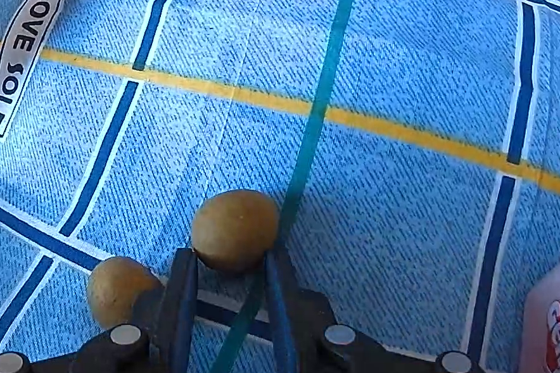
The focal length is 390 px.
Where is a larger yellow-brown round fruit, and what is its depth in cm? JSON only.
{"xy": [234, 227], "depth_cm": 11.5}
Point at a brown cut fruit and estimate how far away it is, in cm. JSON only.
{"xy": [118, 278], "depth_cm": 10.7}
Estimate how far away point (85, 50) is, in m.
0.173
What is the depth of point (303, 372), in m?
0.068
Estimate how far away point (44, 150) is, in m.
0.164
